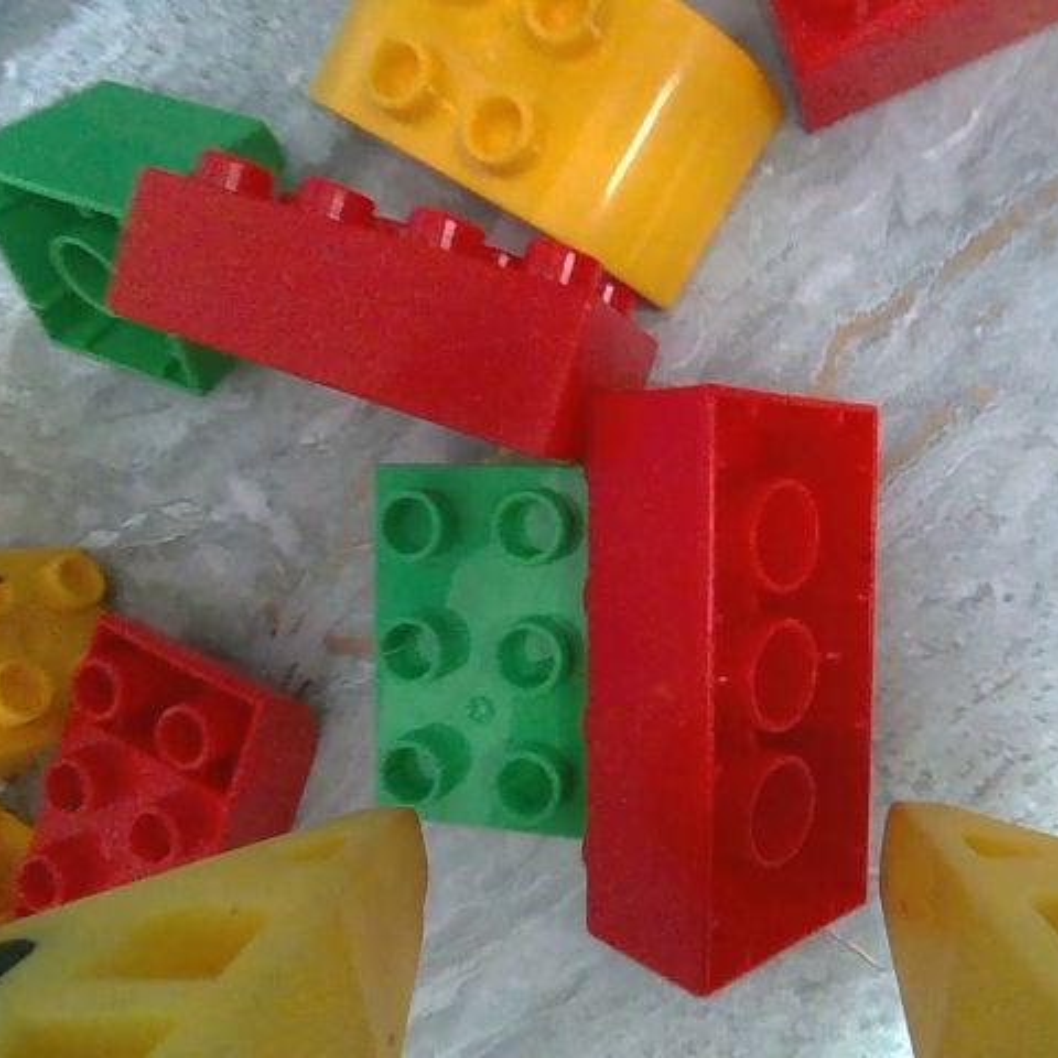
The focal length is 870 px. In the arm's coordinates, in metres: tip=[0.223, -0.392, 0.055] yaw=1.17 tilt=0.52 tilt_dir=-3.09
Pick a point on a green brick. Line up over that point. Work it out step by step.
Green brick: at (479, 646)
Where the gripper would land: (649, 854)
Error right in the image ≈ -0.026 m
Error up in the image ≈ 0.020 m
Image right, in the arm's axes = (cos(yaw), sin(yaw)) = (cos(1.17), sin(1.17)) = (0.390, 0.921)
Image up, in the arm's axes = (-sin(yaw), cos(yaw)) = (-0.921, 0.390)
Move = error right × image right + error up × image up = -0.026 × (0.390, 0.921) + 0.020 × (-0.921, 0.390) = (-0.029, -0.016) m
Goal = tip + move = (0.223, -0.392) + (-0.029, -0.016) = (0.194, -0.408) m
Distance to move = √((-0.029)² + (-0.016)²) = 0.033 m
Lined up before the move (within 0.02 m)? 0.033 ≥ 0.02, so no
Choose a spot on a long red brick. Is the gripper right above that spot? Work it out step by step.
Long red brick: at (732, 684)
Where the gripper would land: (649, 854)
Error right in the image ≈ 0.009 m
Error up in the image ≈ 0.018 m
Image right, in the arm's axes = (cos(yaw), sin(yaw)) = (cos(1.17), sin(1.17)) = (0.390, 0.921)
Image up, in the arm's axes = (-sin(yaw), cos(yaw)) = (-0.921, 0.390)
Move = error right × image right + error up × image up = 0.009 × (0.390, 0.921) + 0.018 × (-0.921, 0.390) = (-0.013, 0.015) m
Goal = tip + move = (0.223, -0.392) + (-0.013, 0.015) = (0.210, -0.377) m
Distance to move = √((-0.013)² + 0.015²) = 0.01985 m
Lined up (within 0.02 m)? 0.01985 < 0.02, so yes
